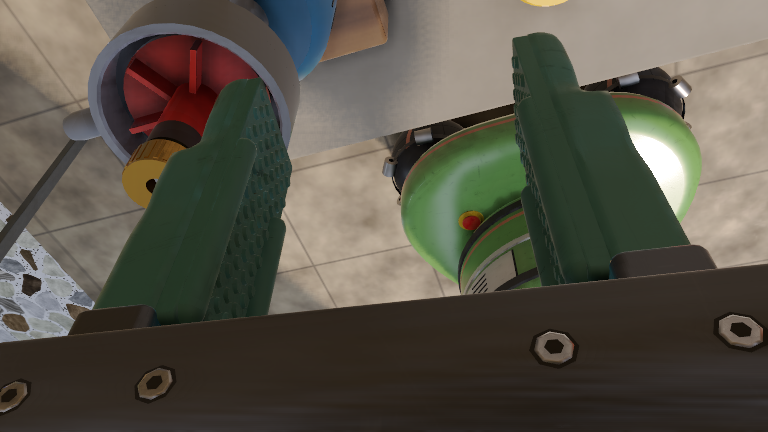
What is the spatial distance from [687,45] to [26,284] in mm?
1754

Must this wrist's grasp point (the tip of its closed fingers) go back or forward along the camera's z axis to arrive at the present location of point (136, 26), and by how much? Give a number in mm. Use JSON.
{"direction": "forward", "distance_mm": 45}

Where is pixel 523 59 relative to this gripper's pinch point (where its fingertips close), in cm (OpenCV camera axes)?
(2.8, -0.6, -2.2)

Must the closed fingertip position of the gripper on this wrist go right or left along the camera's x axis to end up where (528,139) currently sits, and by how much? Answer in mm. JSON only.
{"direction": "right", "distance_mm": 24}

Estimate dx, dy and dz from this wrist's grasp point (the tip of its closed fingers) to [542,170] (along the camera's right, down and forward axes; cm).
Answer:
(2.4, 2.0, -5.1)

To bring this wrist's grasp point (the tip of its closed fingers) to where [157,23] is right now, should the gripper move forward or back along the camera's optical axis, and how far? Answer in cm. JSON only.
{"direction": "forward", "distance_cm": 4.4}

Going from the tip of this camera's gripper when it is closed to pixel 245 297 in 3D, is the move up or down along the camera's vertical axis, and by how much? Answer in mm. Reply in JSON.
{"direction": "down", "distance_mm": 43}

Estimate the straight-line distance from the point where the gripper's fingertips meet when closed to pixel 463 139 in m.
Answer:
0.92

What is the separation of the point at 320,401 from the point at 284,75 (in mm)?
173

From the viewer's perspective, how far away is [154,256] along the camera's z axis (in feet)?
0.32

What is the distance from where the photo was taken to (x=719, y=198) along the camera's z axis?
4.596 feet

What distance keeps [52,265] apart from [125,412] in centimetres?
176.2

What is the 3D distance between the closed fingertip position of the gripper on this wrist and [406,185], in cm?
97.1

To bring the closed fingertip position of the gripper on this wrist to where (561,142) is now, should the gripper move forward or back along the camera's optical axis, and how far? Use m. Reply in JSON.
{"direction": "back", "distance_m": 0.047}

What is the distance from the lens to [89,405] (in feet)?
0.22

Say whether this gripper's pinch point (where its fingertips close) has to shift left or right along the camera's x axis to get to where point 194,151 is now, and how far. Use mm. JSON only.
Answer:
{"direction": "left", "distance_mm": 41}

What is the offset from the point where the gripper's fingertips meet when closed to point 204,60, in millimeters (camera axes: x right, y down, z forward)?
(-66, -28, 63)

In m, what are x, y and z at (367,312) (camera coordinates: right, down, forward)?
(-0.002, 0.011, 0.069)

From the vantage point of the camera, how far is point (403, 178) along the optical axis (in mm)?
1190

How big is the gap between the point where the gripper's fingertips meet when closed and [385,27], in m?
0.21
